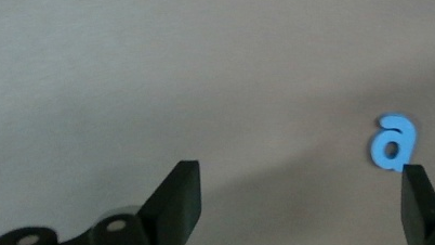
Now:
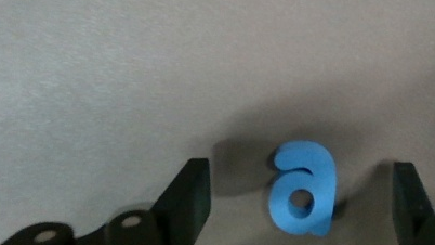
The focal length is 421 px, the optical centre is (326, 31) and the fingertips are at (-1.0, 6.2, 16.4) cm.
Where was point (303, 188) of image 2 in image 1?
[394, 141]
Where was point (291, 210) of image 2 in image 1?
[385, 153]
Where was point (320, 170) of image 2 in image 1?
[407, 132]
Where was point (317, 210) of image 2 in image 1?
[401, 156]
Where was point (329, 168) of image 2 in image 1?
[412, 132]
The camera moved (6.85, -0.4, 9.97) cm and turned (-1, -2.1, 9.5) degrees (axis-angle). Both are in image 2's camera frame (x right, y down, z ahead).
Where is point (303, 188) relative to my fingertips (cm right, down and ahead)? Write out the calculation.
Match in image 1: (394, 141)
Lens distortion: small
Corrected for the turn = (394, 141) rotated by (1, 2.1, -9.5) degrees = (426, 120)
Disparity in x = 426 - 303 = 123 px
Pixels from centre = 426 - 326 = 100 px
Depth = (focal length * move right - pixels from centre * move ahead) / disparity = (421 * 6.85 - 100 * 9.97) / 123 = (2883.85 - 997) / 123 = 1886.85 / 123 = 15.3 cm
Right of the camera = (x - centre x) * depth / focal length = (303 - 326) * 15.3 / 421 = -0.8 cm
Down from the camera = (y - centre y) * depth / focal length = (188 - 31) * 15.3 / 421 = 5.7 cm
Offset = (right, down, depth) - fingertips = (-0.8, 5.7, 15.3) - (-1.0, 6.2, 16.4) = (0.2, -0.5, -1.1) cm
Would the fingertips close on that exact spot? yes
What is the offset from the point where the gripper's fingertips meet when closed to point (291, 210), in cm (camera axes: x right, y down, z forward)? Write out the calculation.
Match in image 1: (385, 153)
Lens distortion: small
Corrected for the turn = (385, 153) rotated by (1, 2.1, -9.5) degrees = (419, 133)
Disparity in x = 419 - 291 = 128 px
Pixels from centre = 419 - 326 = 93 px
Depth = (focal length * move right - pixels from centre * move ahead) / disparity = (421 * 6.85 - 93 * 9.97) / 128 = (2883.85 - 927.21) / 128 = 1956.64 / 128 = 15.3 cm
Right of the camera = (x - centre x) * depth / focal length = (291 - 326) * 15.3 / 421 = -1.3 cm
Down from the camera = (y - centre y) * depth / focal length = (210 - 31) * 15.3 / 421 = 6.5 cm
Offset = (right, down, depth) - fingertips = (-1.3, 6.5, 15.3) - (-1.0, 6.2, 16.4) = (-0.3, 0.3, -1.1) cm
Would the fingertips close on that exact spot? yes
